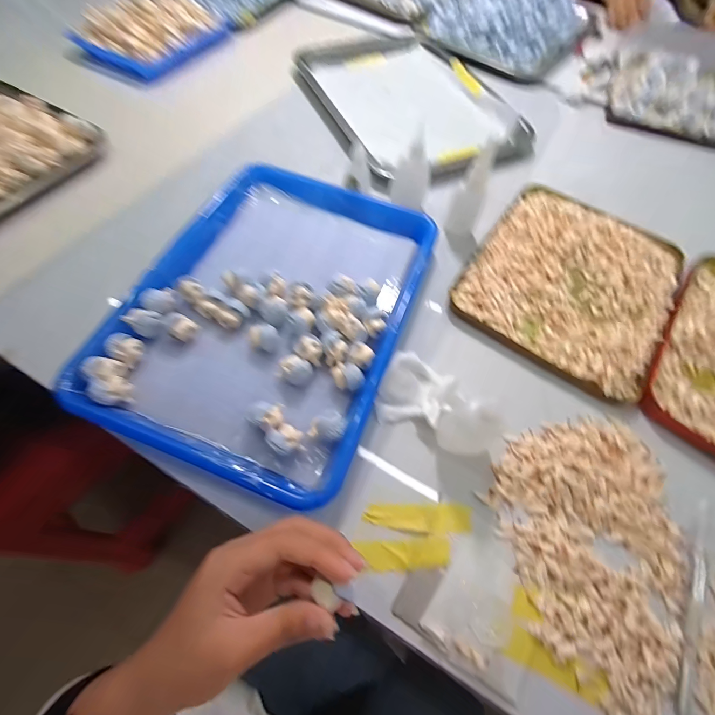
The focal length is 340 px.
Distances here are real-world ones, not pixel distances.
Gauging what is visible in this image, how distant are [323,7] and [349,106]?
35.3 cm

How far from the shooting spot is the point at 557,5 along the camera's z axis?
1.953 ft

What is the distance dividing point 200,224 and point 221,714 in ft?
1.460

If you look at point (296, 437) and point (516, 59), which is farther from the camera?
point (516, 59)

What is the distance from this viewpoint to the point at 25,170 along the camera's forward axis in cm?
37.3

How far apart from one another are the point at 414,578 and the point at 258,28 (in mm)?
860

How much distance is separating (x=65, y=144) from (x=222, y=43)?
0.347 metres

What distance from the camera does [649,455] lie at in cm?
28.8

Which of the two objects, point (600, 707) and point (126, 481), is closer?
point (600, 707)

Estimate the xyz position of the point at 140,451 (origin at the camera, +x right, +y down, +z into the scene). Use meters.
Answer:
(-0.174, 0.075, 0.270)

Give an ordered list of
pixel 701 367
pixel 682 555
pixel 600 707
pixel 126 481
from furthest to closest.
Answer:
pixel 126 481
pixel 701 367
pixel 682 555
pixel 600 707

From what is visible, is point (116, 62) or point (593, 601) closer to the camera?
point (593, 601)

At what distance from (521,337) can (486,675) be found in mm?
270

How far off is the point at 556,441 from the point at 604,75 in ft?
2.234

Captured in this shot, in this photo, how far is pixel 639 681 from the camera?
22.1 centimetres

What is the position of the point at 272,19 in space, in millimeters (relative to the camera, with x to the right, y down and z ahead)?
(-157, -621, 617)

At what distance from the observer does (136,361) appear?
0.298 m

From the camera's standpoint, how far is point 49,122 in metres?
0.421

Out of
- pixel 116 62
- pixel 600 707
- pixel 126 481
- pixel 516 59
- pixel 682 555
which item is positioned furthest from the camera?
pixel 126 481

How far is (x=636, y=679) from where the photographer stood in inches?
8.72

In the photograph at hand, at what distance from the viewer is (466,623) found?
23.1 cm

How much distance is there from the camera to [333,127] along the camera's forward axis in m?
0.489

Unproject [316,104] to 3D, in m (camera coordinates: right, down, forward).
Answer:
(-0.062, -0.377, 0.503)
